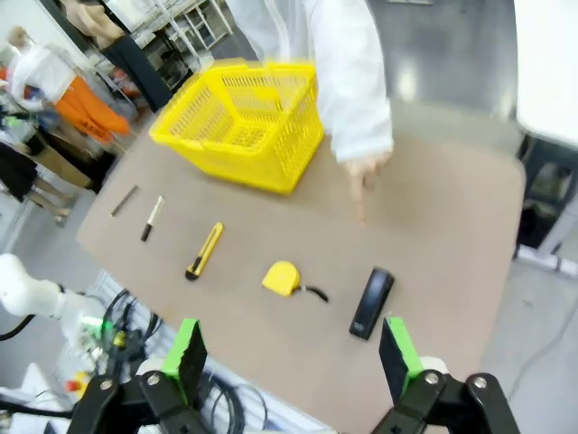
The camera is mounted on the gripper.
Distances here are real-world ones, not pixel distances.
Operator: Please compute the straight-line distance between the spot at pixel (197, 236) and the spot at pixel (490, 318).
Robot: approx 24.8 in
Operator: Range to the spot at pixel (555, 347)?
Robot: 39.4 in from the camera.
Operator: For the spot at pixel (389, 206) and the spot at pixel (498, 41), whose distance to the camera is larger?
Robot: The spot at pixel (498, 41) is more distant.
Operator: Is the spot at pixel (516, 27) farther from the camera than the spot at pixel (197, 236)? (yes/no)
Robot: yes
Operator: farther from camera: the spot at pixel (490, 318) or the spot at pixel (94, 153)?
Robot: It would be the spot at pixel (94, 153).
